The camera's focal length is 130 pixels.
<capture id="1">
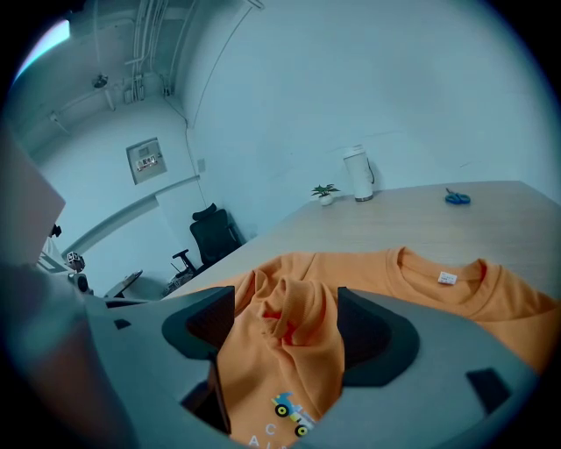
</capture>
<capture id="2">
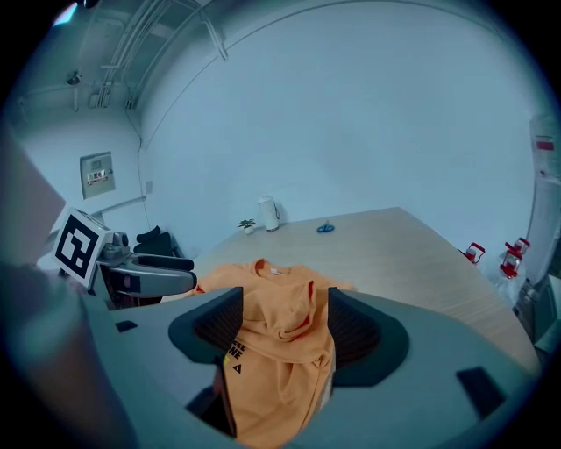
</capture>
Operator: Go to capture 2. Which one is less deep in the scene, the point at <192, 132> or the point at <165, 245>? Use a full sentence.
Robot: Between the point at <165, 245> and the point at <192, 132>, the nearer to the camera turns out to be the point at <192, 132>.
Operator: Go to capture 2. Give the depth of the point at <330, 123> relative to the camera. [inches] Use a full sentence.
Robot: The point at <330, 123> is at a depth of 20.5in.
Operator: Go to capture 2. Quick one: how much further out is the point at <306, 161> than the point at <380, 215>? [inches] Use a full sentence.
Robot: The additional distance from the camera to the point at <306, 161>, beyond the point at <380, 215>, is 4.9in.
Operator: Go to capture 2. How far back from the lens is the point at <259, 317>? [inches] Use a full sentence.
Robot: The camera sees the point at <259, 317> at a depth of 8.3in.
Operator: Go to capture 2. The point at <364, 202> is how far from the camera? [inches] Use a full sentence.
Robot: The point at <364, 202> appears at a camera distance of 23.4in.
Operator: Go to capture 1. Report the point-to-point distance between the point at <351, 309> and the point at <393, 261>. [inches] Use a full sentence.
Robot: The Euclidean distance from the point at <351, 309> to the point at <393, 261> measures 4.9in.
